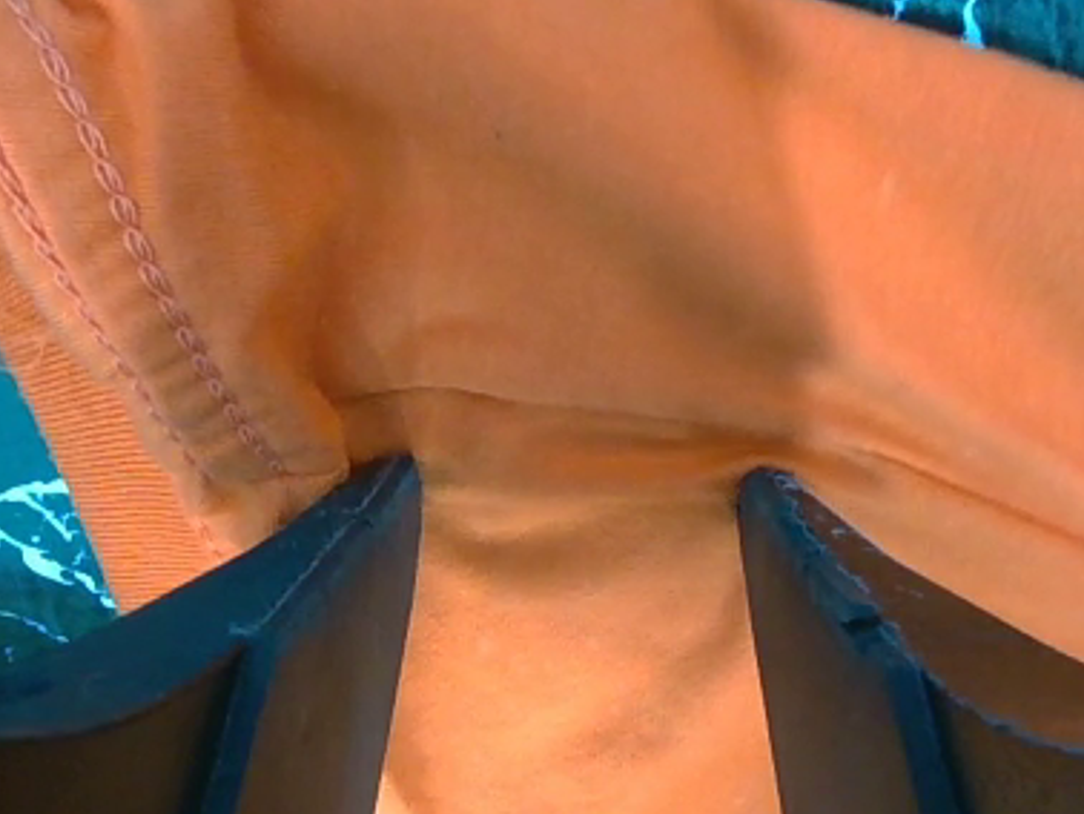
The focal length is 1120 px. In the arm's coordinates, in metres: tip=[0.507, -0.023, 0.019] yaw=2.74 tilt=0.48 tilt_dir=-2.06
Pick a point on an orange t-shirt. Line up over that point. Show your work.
Orange t-shirt: at (293, 199)
Spot straight below the gripper: (575, 490)
Error right in the picture ≈ -0.032 m
Error up in the picture ≈ 0.042 m
Picture right, in the arm's axes = (cos(yaw), sin(yaw)) = (cos(2.74), sin(2.74)) = (-0.920, 0.391)
Picture up, in the arm's axes = (-sin(yaw), cos(yaw)) = (-0.391, -0.920)
Move = error right · picture right + error up · picture up = -0.032 · (-0.920, 0.391) + 0.042 · (-0.391, -0.920) = (0.013, -0.051) m
Target = tip + move = (0.507, -0.023) + (0.013, -0.051) = (0.520, -0.074) m
Distance to move = √(0.013² + (-0.051)²) = 0.053 m
Lined up before the move (within 0.02 m)? 0.053 ≥ 0.02, so no
